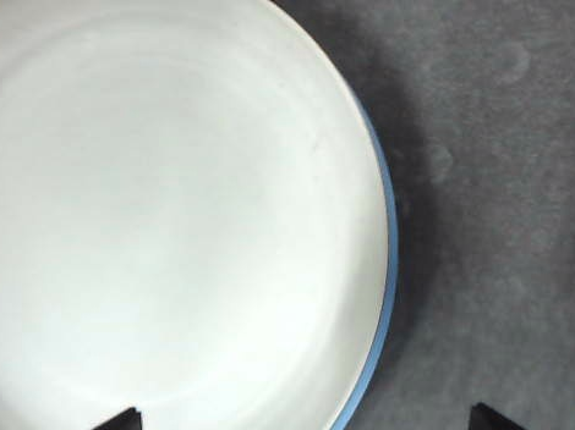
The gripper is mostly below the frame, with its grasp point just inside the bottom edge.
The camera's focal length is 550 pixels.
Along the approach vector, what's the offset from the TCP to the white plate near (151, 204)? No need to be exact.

Estimated 11 cm.

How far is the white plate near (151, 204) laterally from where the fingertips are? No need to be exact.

Should be 6 cm left.

